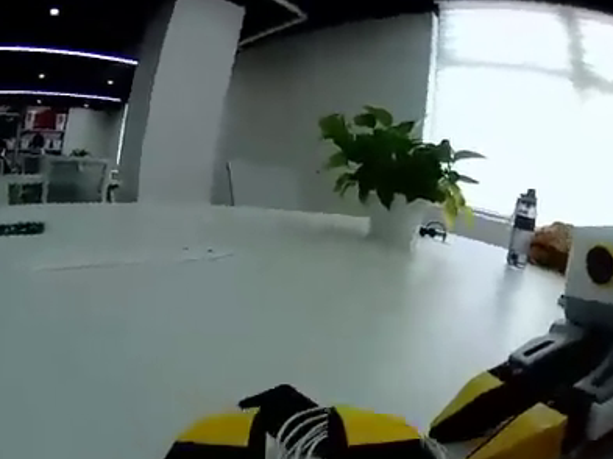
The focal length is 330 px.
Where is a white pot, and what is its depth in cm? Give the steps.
Position in the image: (393, 227)
Edges: (370, 216), (418, 226)
Apparent span = sqrt((418 - 370)^2 + (226 - 216)^2) = 49 px
Actual span ≈ 12.4 cm
Distance = focal length * actual span / apparent span = 330 * 12.4 / 49 = 83.5 cm
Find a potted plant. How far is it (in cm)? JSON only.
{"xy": [396, 169], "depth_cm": 73.4}
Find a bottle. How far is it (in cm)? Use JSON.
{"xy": [526, 211], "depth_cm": 80.8}
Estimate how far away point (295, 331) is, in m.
0.26
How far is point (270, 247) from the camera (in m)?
0.56
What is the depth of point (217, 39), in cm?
240.3
